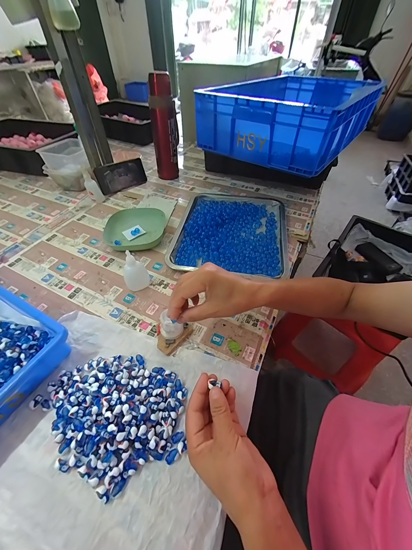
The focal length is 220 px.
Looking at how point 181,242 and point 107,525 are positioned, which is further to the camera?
point 181,242

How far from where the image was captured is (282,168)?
58.7 cm

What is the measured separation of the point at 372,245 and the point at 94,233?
0.984 meters

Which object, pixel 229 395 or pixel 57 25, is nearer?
pixel 229 395

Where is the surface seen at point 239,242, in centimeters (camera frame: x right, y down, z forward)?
(7.9, -7.6, 52.2)

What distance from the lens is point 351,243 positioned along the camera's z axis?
889mm

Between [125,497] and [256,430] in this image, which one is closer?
[125,497]

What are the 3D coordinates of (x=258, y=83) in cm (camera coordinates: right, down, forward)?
(18.5, -67.7, 78.3)

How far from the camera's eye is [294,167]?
1.843 ft

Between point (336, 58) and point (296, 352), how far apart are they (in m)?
1.856

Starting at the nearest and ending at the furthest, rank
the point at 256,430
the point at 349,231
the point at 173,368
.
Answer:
the point at 173,368
the point at 256,430
the point at 349,231

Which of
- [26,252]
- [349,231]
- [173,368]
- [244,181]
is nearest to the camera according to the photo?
[173,368]

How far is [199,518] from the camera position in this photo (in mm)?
239

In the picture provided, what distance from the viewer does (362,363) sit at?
85.8cm

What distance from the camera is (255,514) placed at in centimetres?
19.8

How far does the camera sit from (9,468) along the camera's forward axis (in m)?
0.268

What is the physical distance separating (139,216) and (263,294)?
408 mm

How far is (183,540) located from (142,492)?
6.1 cm

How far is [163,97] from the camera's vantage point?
2.024ft

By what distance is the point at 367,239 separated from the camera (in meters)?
0.870

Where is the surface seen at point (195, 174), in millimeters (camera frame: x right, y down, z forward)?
(-39, -361, 795)

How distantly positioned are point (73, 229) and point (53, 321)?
0.327m

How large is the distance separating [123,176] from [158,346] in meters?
0.563
